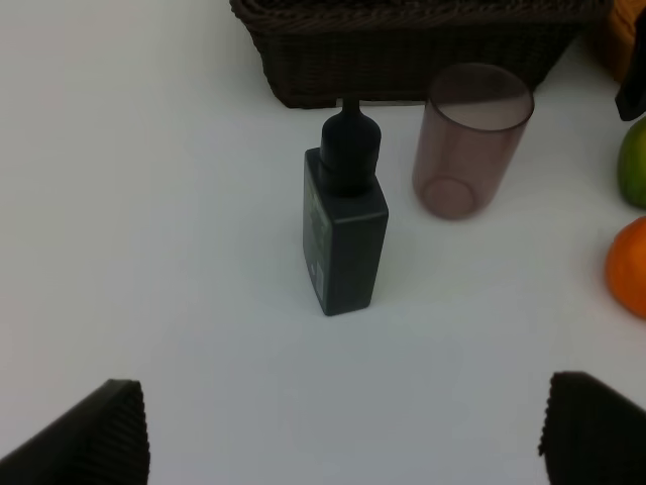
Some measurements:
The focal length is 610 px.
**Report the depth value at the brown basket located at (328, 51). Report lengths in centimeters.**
Maybe 46.6 cm.

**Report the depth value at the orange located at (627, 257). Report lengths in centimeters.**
Maybe 40.3 cm.

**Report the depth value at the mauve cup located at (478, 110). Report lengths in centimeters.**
Maybe 41.4 cm.

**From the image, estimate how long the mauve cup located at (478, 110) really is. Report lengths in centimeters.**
11.1 cm end to end.

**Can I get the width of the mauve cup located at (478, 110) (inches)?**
Best guess: 2.5 in.

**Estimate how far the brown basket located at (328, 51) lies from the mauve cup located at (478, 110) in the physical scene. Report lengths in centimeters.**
About 12.7 cm, straight-line.

